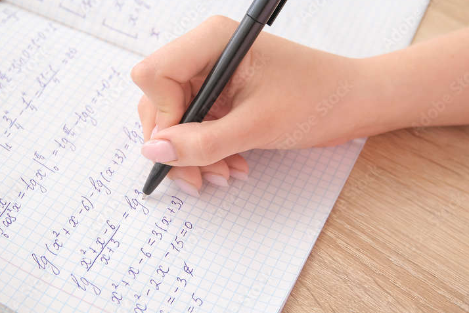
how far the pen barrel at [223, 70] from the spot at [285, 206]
7.1cm

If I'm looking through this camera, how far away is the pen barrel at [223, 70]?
25.5cm

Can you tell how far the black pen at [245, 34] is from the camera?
24.7cm

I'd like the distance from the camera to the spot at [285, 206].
27.6cm

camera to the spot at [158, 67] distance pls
25.9cm

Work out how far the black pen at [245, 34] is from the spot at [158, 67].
4.0cm

